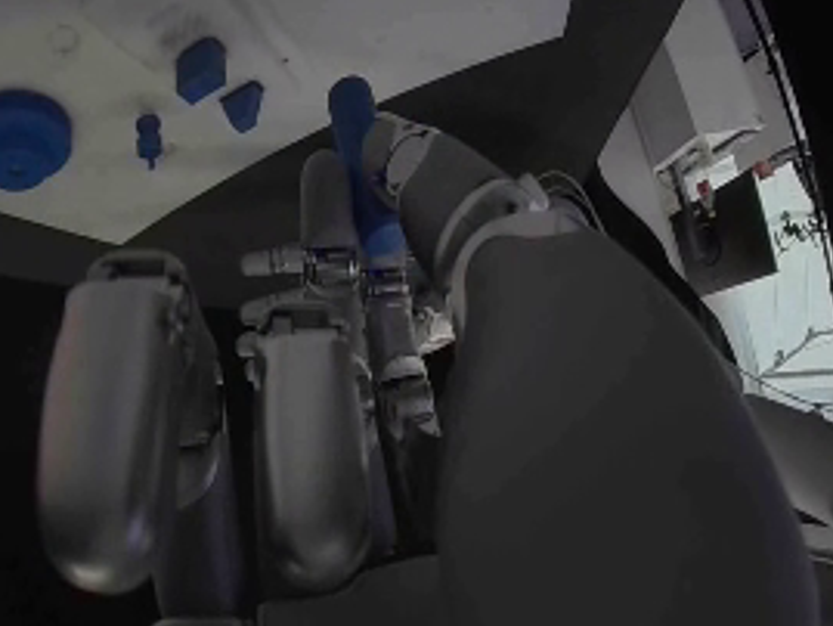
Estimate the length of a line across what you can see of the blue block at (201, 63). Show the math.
Actual span: about 2.3 cm
Endpoints: (201, 38), (201, 97)
Apparent span = 97 - 38 = 59 px
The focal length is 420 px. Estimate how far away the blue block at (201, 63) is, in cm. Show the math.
Depth = focal length * actual span / apparent span = 420 * 2.3 / 59 = 16.4 cm
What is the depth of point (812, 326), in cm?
297.7
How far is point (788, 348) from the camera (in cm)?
311.1
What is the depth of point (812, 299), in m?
2.93
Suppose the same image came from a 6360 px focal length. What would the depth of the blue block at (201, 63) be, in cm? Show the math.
Depth = focal length * actual span / apparent span = 6360 * 2.3 / 59 = 247.9 cm
